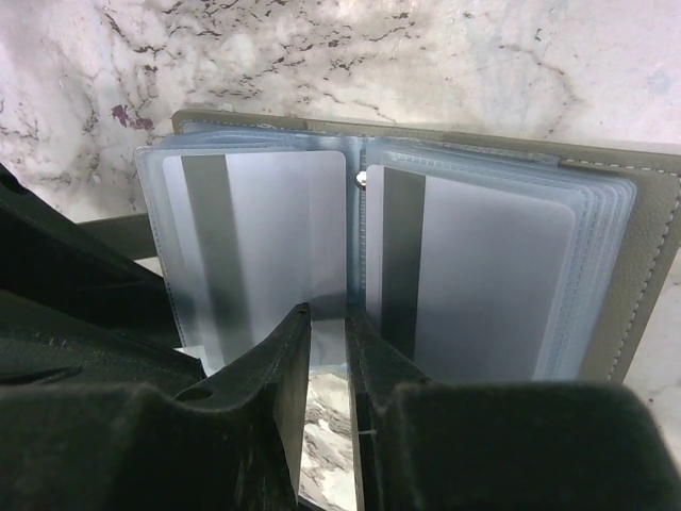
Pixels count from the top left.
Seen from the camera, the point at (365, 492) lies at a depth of 6 cm.
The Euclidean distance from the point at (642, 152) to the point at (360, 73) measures 7 cm.
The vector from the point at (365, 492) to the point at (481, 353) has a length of 6 cm.
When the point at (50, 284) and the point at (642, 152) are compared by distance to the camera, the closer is the point at (642, 152).
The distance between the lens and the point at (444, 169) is 10 cm.
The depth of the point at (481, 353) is 11 cm.
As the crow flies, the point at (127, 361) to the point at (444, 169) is 10 cm.
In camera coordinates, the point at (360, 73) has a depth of 12 cm.
